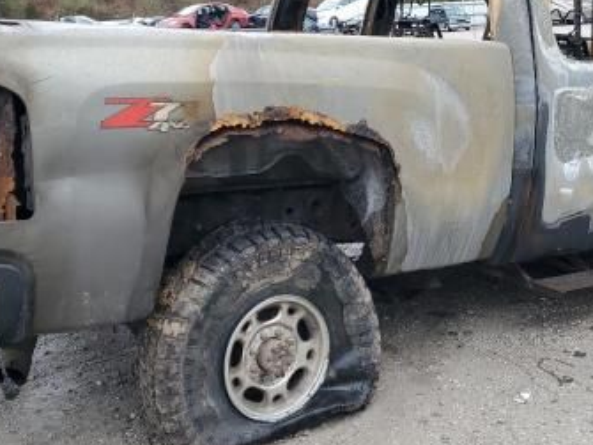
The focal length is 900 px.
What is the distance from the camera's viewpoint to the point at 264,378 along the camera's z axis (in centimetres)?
334

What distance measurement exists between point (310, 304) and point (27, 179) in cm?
118

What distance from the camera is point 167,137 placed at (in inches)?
112

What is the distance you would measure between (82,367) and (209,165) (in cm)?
150

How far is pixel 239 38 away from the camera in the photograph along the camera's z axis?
3007mm

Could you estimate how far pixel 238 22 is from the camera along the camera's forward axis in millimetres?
33656

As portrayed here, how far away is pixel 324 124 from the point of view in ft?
10.5

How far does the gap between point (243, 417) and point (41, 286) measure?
93 cm

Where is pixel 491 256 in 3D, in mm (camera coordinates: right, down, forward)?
(870, 150, 3995)

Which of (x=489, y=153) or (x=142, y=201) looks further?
(x=489, y=153)

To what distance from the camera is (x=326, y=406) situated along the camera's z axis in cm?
350

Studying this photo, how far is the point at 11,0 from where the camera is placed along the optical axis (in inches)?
1990

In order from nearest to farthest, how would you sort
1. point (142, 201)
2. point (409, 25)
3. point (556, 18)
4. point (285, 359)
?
point (142, 201) → point (285, 359) → point (556, 18) → point (409, 25)

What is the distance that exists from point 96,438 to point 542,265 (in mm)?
2503

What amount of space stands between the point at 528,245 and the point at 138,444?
6.23 ft

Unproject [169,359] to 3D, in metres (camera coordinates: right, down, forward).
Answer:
(-0.44, 0.47, 3.09)

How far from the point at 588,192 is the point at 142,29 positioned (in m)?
2.25

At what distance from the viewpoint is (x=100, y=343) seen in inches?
173

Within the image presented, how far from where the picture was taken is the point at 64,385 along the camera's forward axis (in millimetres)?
3949

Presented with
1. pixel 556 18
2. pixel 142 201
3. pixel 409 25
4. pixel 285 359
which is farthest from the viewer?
pixel 409 25

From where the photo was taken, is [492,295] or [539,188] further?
[492,295]

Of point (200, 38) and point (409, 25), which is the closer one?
point (200, 38)

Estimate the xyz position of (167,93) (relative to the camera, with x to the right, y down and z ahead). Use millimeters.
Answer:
(-405, -405, 2840)
